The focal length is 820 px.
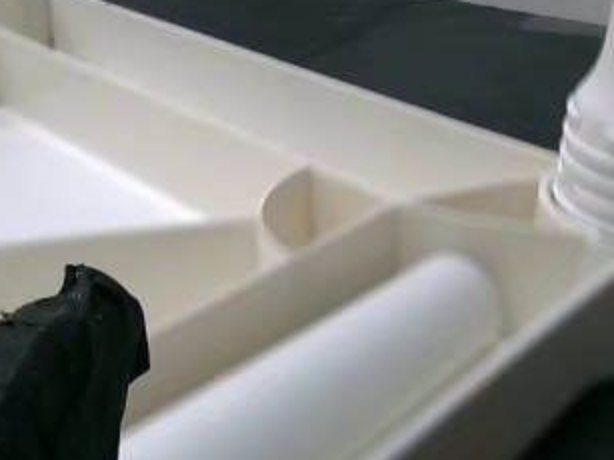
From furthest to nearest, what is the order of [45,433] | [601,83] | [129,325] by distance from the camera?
[601,83]
[129,325]
[45,433]

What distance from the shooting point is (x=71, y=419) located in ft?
0.27

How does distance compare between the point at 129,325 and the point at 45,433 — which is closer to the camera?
the point at 45,433

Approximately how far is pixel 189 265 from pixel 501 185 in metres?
0.08

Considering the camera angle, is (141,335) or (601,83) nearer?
(141,335)

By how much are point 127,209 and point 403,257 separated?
0.336 ft

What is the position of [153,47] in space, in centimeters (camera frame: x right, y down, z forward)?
(-6.1, -7.4, 33.1)

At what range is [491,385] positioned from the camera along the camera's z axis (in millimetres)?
148

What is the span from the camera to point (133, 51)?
1.124 ft

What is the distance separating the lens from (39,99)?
0.32m

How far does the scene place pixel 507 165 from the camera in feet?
0.72

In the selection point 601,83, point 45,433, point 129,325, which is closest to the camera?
point 45,433

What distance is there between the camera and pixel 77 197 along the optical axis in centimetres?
27.2

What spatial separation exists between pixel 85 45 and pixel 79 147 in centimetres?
9.0

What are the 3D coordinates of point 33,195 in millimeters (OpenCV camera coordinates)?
(-89, -12, 273)

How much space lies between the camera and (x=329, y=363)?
0.15 m

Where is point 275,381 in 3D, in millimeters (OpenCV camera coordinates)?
(-5, 27, 148)

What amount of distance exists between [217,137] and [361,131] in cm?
4.4

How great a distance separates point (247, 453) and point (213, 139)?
137mm

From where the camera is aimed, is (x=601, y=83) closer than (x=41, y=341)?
No

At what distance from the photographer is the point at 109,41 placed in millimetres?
357

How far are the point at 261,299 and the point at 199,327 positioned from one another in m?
0.02

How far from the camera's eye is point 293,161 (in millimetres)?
235
